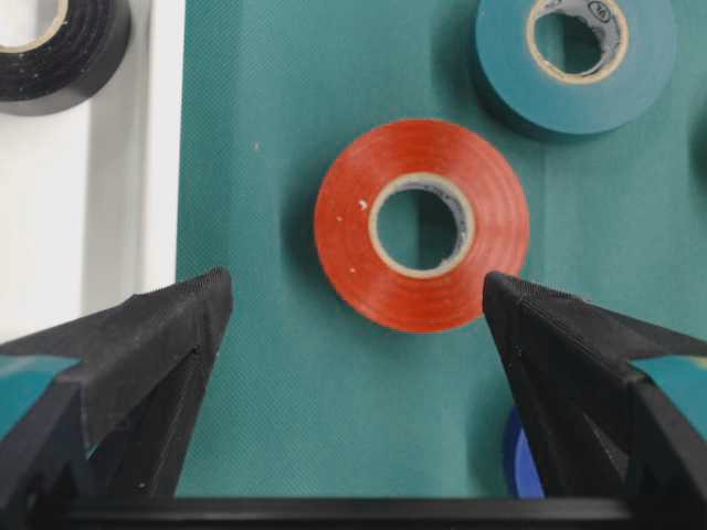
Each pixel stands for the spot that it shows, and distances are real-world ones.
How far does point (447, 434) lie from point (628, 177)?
11.8 cm

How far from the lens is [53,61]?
0.240 meters

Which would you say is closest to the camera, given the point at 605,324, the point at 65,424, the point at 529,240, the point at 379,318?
the point at 65,424

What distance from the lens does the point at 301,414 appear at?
0.253 meters

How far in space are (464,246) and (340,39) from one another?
9.2cm

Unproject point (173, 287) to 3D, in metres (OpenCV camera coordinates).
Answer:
(-0.036, 0.006, 0.150)

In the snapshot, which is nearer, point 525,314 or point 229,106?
point 525,314

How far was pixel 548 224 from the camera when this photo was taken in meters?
0.263

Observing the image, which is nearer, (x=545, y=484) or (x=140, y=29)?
(x=545, y=484)

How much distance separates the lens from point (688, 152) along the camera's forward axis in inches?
10.51

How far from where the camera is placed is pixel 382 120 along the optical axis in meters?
0.263

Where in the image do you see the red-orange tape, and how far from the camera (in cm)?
(420, 224), 26.1 cm

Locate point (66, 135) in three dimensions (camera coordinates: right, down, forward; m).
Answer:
(-0.100, -0.045, 0.255)

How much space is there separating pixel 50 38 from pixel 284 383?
145 mm

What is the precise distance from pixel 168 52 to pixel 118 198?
0.061 m

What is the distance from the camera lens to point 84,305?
0.250 metres

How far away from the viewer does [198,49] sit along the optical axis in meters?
0.261

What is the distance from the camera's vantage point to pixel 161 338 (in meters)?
0.125
